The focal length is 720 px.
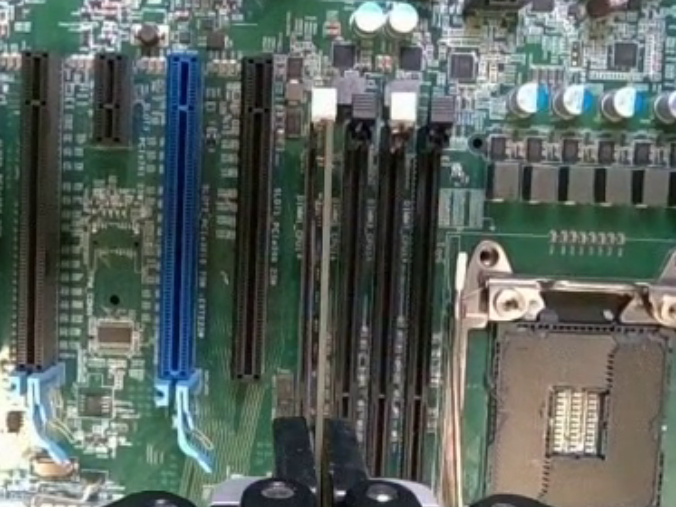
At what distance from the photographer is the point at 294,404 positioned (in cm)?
20.7

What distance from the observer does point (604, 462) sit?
215 mm

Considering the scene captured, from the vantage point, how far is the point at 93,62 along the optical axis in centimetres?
19.4

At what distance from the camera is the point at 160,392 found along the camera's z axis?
0.192 meters

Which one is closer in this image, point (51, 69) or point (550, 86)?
point (51, 69)

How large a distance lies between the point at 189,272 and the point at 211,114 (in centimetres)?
4.5

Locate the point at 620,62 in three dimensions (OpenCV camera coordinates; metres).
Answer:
(0.079, -0.054, 0.208)

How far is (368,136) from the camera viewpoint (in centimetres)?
19.1

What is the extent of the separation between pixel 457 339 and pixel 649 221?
6.4cm

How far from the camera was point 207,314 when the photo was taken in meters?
0.203

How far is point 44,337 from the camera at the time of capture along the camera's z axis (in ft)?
0.629

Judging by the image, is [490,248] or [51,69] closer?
[51,69]

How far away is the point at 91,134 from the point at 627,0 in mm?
150

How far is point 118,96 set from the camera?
7.36 inches

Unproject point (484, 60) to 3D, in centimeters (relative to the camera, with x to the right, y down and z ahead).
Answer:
(4.1, -5.4, 20.5)

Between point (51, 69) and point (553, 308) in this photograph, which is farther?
point (553, 308)

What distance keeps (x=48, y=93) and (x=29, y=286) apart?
53 millimetres

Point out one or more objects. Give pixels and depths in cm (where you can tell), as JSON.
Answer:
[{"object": "ram", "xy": [327, 285]}, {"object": "empty processor socket", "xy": [577, 411], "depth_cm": 21.4}, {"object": "motherboard", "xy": [115, 285], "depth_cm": 20.0}]
